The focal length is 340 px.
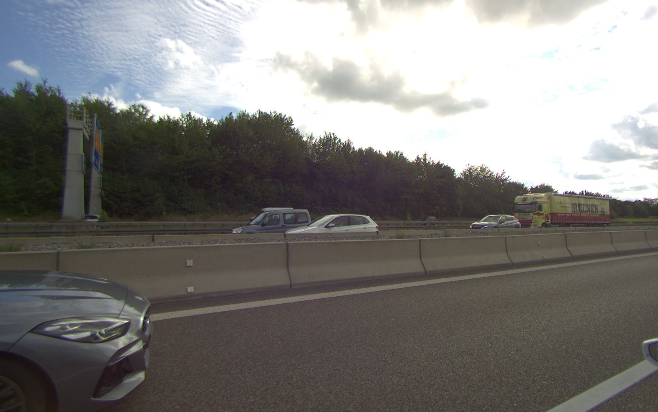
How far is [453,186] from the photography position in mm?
71932

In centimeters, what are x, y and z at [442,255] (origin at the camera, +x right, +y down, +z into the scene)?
(287, 117, 867)

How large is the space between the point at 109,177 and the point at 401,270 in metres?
44.6

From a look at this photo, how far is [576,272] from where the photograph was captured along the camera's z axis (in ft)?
27.2

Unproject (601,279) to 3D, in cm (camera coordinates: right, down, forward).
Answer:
(589, 149, 734)

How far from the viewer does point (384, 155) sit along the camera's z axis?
6647 cm

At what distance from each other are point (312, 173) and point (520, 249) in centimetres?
4969

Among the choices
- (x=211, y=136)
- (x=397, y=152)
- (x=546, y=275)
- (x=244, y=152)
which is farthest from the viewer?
(x=397, y=152)

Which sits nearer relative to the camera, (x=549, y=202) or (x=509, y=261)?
(x=509, y=261)

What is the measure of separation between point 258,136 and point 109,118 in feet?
66.0

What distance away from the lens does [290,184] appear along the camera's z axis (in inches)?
2155

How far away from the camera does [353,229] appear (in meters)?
11.4

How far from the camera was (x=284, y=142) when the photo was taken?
53.2 m

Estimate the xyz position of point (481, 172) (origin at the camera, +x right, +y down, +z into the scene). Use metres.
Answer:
(34.62, -8.02, 77.93)

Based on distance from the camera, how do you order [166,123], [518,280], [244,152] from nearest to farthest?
[518,280] < [166,123] < [244,152]

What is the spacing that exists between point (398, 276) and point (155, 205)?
40.9 meters

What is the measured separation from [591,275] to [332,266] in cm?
609

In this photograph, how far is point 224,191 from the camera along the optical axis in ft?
158

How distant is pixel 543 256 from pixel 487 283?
17.3ft

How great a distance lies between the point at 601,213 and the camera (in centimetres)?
4152

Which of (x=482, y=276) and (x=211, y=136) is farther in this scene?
(x=211, y=136)

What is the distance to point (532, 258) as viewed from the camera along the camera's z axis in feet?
34.2

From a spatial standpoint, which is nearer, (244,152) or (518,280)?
(518,280)
